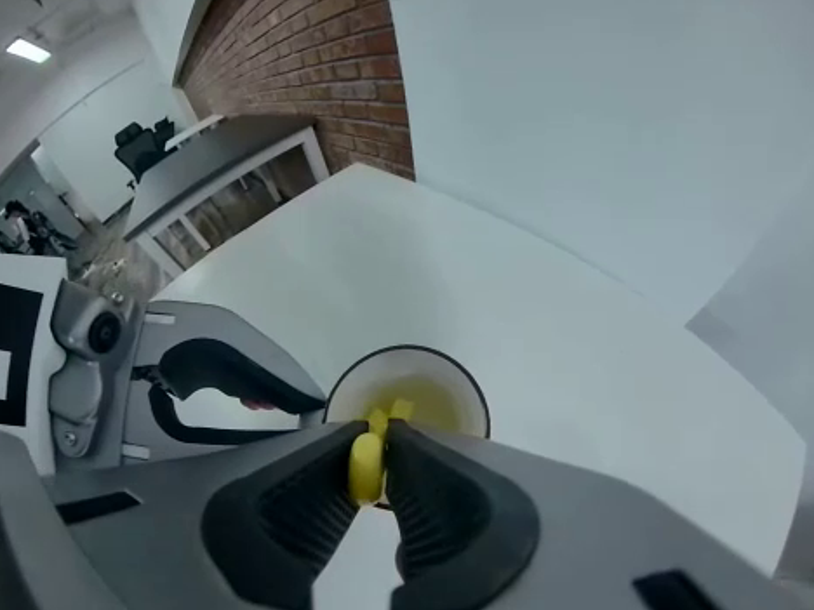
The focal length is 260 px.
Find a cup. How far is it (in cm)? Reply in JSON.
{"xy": [433, 379], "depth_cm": 13.1}
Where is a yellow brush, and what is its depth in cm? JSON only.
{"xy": [371, 464], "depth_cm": 9.4}
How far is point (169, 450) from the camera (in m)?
0.088
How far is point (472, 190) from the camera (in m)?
0.326
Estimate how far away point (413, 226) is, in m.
0.337
